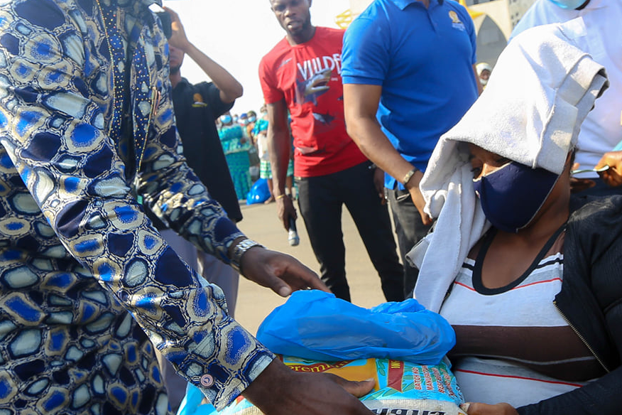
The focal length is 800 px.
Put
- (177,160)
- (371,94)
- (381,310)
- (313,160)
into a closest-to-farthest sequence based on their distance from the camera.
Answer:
(381,310)
(177,160)
(371,94)
(313,160)

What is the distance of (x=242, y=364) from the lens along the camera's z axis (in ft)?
4.54

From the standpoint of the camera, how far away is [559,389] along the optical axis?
5.55 feet

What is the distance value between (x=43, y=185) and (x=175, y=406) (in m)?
2.86

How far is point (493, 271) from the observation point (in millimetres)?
1919

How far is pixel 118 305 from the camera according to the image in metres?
1.85

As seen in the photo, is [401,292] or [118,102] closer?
[118,102]

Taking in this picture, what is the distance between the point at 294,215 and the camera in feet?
22.3

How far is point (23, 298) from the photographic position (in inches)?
67.7

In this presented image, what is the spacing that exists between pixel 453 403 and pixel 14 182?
0.98 meters

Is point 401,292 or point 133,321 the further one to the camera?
point 401,292

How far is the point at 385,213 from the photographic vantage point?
4.54 metres

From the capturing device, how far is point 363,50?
12.7 ft

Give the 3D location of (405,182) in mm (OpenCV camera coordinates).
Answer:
(433, -112, 3597)

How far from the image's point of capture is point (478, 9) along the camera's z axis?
4810 centimetres

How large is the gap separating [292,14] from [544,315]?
4011 mm

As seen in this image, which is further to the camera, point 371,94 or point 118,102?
point 371,94

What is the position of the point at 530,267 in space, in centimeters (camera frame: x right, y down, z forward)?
(52, 14, 184)

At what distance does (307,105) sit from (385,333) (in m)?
3.47

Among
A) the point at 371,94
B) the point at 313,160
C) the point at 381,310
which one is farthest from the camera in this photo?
the point at 313,160

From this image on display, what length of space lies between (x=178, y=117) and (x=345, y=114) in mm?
905

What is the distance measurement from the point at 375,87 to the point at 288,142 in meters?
1.89

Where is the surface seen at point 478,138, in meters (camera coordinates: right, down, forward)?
(0.40, -0.17, 1.90)
